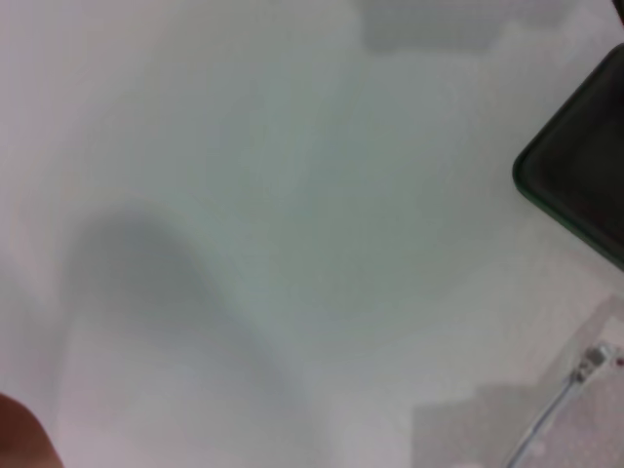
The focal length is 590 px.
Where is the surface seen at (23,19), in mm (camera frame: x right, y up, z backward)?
(-183, 134, -369)

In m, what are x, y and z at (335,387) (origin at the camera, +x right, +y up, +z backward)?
(0.007, -0.063, -0.246)

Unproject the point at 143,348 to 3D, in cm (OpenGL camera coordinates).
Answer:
(-8.4, -5.4, -28.5)

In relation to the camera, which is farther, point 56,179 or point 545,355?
point 56,179

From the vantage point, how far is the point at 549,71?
0.780 ft

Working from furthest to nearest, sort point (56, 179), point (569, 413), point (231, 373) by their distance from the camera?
point (56, 179)
point (231, 373)
point (569, 413)

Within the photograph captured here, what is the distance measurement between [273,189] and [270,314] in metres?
0.058

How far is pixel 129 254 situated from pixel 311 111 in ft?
0.381

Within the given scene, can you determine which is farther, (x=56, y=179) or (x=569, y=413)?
(x=56, y=179)

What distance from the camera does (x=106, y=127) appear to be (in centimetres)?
32.0

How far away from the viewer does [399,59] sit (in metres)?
0.262

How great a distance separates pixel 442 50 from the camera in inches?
10.07

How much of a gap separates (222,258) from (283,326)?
45 millimetres

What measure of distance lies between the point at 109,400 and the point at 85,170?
0.121 m

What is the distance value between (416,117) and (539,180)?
0.059 metres

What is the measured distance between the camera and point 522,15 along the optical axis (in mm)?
246

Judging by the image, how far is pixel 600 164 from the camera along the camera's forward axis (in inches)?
8.59

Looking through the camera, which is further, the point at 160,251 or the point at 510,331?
the point at 160,251

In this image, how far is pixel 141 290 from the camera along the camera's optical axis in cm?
29.1

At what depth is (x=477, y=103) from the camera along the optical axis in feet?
0.807

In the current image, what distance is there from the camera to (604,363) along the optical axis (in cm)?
21.3

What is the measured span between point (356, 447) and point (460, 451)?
0.135ft

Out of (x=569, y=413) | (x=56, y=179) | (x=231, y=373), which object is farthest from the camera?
(x=56, y=179)
